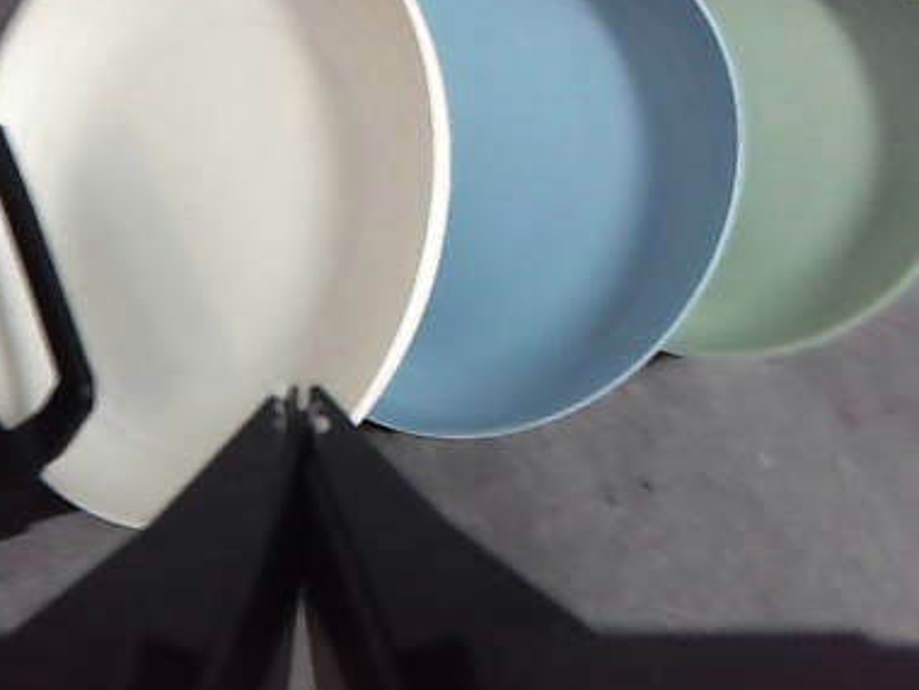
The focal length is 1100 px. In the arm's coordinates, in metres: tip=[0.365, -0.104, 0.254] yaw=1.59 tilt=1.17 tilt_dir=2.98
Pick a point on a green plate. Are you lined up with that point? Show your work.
Green plate: pixel (842, 49)
Going straight down, the gripper lands: below the image
Error right in the image: about 0.299 m
Error up in the image: about 0.321 m
Image right, in the arm's axes = (cos(yaw), sin(yaw)) = (cos(1.59), sin(1.59)) = (-0.019, 1.000)
Image up, in the arm's axes = (-sin(yaw), cos(yaw)) = (-1.000, -0.019)
Move = error right * image right + error up * image up = 0.299 * (-0.019, 1.000) + 0.321 * (-1.000, -0.019) = (-0.327, 0.293) m
Target = tip + move = (0.365, -0.104) + (-0.327, 0.293) = (0.038, 0.189) m
Distance to move = sqrt((-0.327)^2 + 0.293^2) = 0.439 m
Lined up (within 0.02 m)? 0.439 >= 0.02, so no
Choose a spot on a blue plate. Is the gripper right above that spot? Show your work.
Blue plate: pixel (584, 56)
Going straight down, the gripper lands: below the image
Error right in the image: about 0.155 m
Error up in the image: about 0.256 m
Image right, in the arm's axes = (cos(yaw), sin(yaw)) = (cos(1.59), sin(1.59)) = (-0.019, 1.000)
Image up, in the arm's axes = (-sin(yaw), cos(yaw)) = (-1.000, -0.019)
Move = error right * image right + error up * image up = 0.155 * (-0.019, 1.000) + 0.256 * (-1.000, -0.019) = (-0.259, 0.150) m
Target = tip + move = (0.365, -0.104) + (-0.259, 0.150) = (0.106, 0.046) m
Distance to move = sqrt((-0.259)^2 + 0.150^2) = 0.299 m
Lined up (within 0.02 m)? 0.299 >= 0.02, so no
